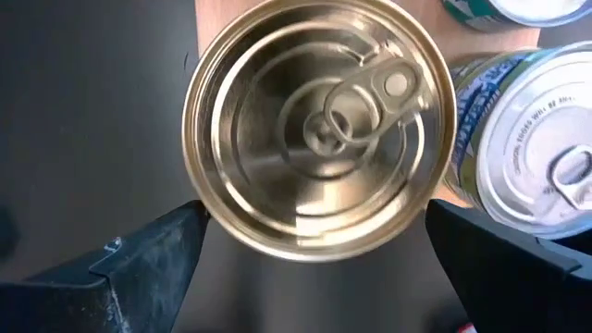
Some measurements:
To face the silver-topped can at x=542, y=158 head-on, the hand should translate 9 centimetres right and 1 centimetre up.
